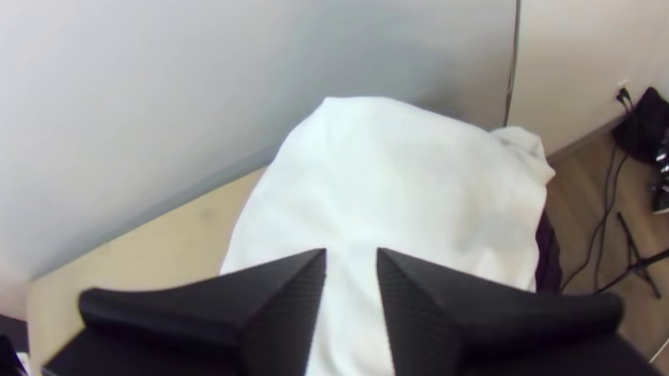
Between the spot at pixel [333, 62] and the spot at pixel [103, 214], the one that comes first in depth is the spot at pixel [333, 62].
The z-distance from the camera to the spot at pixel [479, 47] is 482 millimetres.
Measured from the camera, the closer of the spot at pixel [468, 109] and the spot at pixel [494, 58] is the spot at pixel [494, 58].
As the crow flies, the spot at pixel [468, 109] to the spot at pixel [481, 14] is 230 millimetres.
